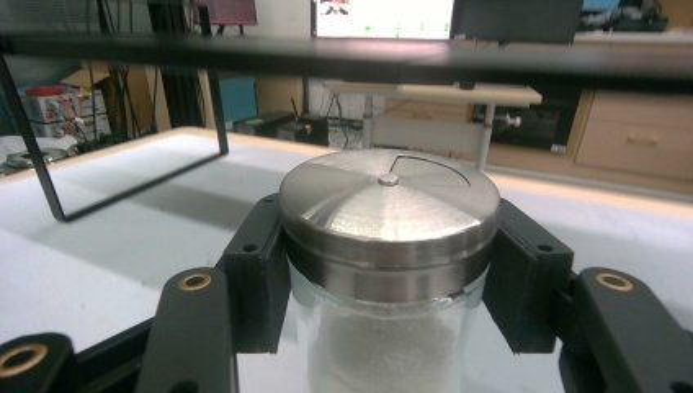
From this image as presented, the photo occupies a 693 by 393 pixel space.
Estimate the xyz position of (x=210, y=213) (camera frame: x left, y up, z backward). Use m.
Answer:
(0.158, -0.020, -0.413)

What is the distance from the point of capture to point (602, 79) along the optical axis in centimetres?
17.3

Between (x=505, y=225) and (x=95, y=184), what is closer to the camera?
(x=505, y=225)

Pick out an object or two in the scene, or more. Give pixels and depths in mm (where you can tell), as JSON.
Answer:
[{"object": "brushed steel lid", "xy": [389, 203], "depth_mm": 79}, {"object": "glass jar", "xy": [384, 344]}]

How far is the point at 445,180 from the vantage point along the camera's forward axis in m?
0.090

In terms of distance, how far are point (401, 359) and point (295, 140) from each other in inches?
78.67

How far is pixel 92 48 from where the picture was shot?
280mm

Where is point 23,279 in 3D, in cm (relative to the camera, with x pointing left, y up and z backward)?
(26.6, -6.8, -29.1)

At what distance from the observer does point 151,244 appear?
1.147 feet

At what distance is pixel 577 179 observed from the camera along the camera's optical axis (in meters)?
2.440

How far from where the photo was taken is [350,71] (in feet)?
0.687

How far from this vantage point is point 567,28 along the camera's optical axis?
1.651 metres

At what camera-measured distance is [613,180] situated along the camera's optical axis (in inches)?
93.36

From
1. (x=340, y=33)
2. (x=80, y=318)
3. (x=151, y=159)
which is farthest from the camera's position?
(x=340, y=33)

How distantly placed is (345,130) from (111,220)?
8.064ft

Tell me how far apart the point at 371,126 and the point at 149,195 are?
147.8 centimetres

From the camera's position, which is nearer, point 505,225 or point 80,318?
point 505,225

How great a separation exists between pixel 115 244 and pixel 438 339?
365mm
